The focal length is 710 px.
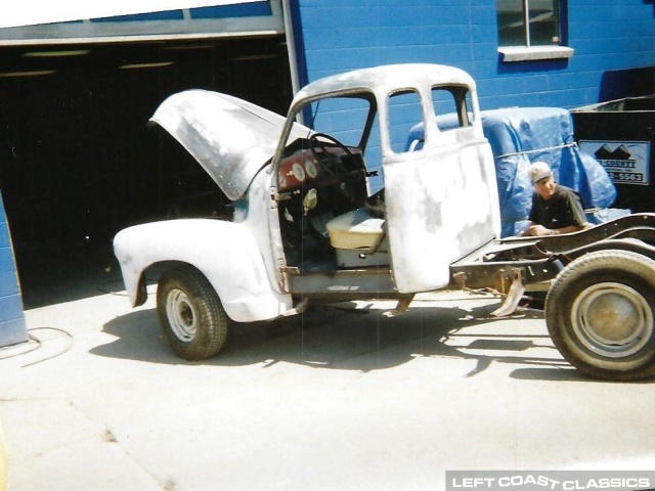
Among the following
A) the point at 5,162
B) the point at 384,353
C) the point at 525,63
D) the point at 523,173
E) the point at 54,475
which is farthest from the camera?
the point at 5,162

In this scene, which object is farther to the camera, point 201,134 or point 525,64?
point 525,64

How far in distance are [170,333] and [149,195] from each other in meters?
8.50

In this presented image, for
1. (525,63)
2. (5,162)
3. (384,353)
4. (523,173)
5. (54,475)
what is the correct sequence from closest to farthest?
(54,475)
(384,353)
(523,173)
(525,63)
(5,162)

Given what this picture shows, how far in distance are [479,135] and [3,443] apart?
149 inches

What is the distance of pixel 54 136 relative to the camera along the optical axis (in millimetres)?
13016

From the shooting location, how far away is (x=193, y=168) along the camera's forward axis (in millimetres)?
13711

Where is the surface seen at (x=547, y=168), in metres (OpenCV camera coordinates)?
(1.70, -0.60, 5.52)

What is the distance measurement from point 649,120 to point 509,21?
348cm

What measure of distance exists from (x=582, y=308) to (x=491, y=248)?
1031mm

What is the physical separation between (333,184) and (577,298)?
210 cm

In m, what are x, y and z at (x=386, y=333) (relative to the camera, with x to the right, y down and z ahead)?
(0.48, 0.72, 5.77)

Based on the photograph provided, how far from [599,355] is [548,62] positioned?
6.79 metres

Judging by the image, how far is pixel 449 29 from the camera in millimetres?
8992

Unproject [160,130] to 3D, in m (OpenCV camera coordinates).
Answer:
(-3.11, -2.14, 13.23)

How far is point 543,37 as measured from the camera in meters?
10.2

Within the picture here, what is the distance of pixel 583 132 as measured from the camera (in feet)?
24.6

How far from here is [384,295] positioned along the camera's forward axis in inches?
196

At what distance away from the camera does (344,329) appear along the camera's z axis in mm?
6000

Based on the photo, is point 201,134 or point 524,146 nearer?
point 201,134

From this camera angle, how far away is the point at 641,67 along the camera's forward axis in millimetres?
11234

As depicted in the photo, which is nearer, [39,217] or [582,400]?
[582,400]

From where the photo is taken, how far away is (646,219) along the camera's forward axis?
15.1 ft
